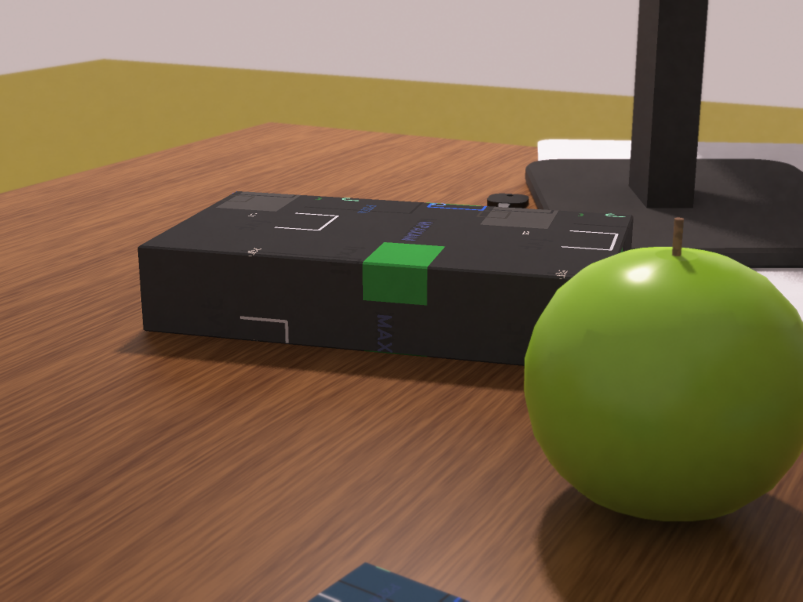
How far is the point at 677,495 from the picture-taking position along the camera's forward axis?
0.31 metres

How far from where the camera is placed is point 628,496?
319 mm

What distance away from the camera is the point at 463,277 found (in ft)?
1.48

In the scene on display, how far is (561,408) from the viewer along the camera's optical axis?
320 mm

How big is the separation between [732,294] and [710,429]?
0.119ft

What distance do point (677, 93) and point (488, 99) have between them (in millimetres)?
4649

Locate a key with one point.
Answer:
(508,201)

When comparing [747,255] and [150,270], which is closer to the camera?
[150,270]

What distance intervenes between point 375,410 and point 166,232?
139 millimetres

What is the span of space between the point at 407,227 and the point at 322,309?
0.202 feet

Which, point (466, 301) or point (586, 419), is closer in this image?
point (586, 419)

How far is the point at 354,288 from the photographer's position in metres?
0.47

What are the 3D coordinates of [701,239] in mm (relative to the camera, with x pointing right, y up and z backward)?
(146, 30, -593)

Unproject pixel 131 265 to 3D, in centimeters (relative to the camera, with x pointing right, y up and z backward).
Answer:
(-13.0, 1.7, -58.8)

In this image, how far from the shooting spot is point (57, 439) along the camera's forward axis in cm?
39.5

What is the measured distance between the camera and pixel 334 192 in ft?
2.42

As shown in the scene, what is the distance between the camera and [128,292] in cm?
54.6

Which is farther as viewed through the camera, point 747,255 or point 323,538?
point 747,255
